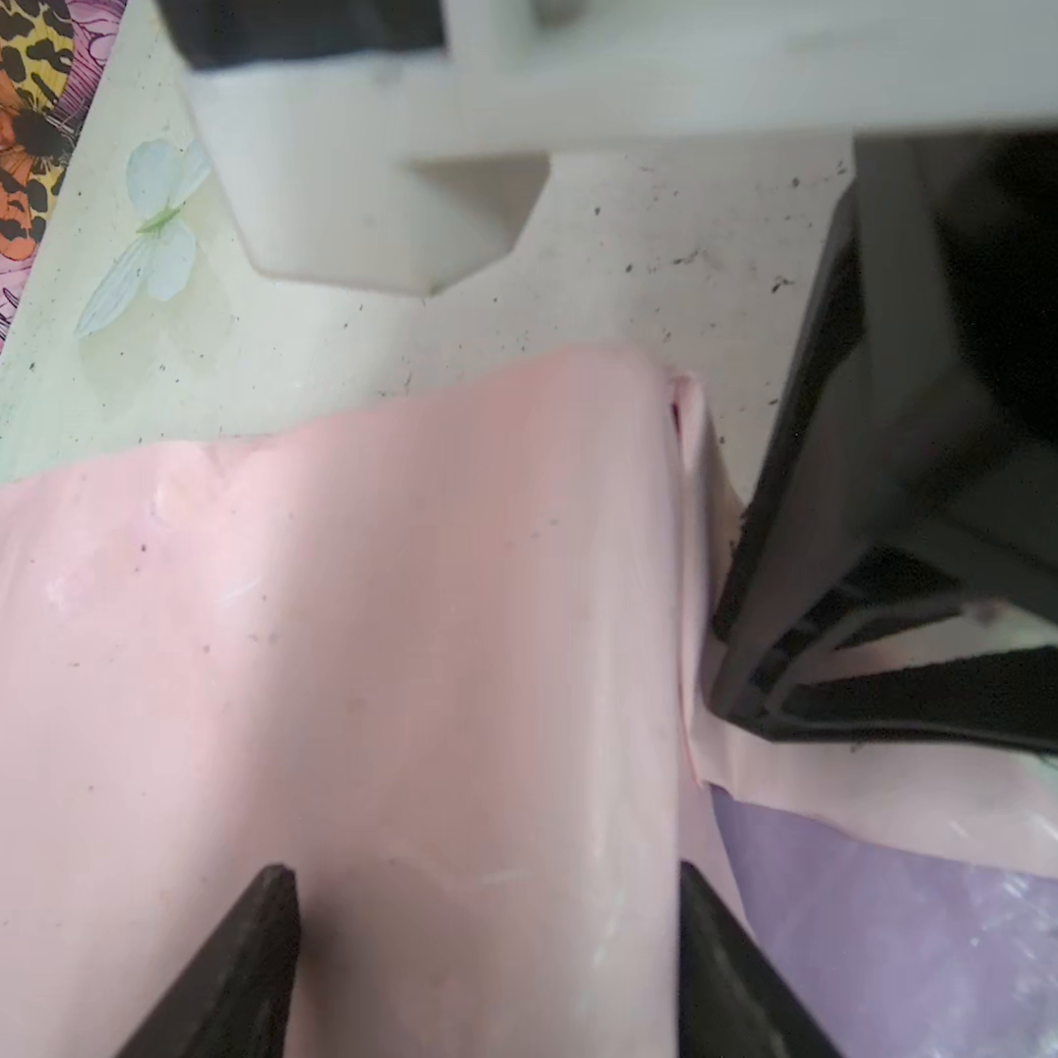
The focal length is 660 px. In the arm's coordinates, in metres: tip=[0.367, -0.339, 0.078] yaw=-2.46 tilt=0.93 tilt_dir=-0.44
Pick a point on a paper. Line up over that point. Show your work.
Paper: pixel (275, 626)
Going straight down, the gripper lands at: (475, 912)
Error right in the picture ≈ -0.031 m
Error up in the picture ≈ 0.041 m
Picture right, in the arm's axes = (cos(yaw), sin(yaw)) = (cos(-2.46), sin(-2.46)) = (-0.777, -0.630)
Picture up, in the arm's axes = (-sin(yaw), cos(yaw)) = (0.630, -0.777)
Move = error right * picture right + error up * picture up = -0.031 * (-0.777, -0.630) + 0.041 * (0.630, -0.777) = (0.050, -0.012) m
New position = tip + move = (0.367, -0.339) + (0.050, -0.012) = (0.417, -0.351) m
Length of the move = sqrt(0.050^2 + (-0.012)^2) = 0.051 m
Lined up before the move (within 0.02 m)? 0.051 >= 0.02, so no
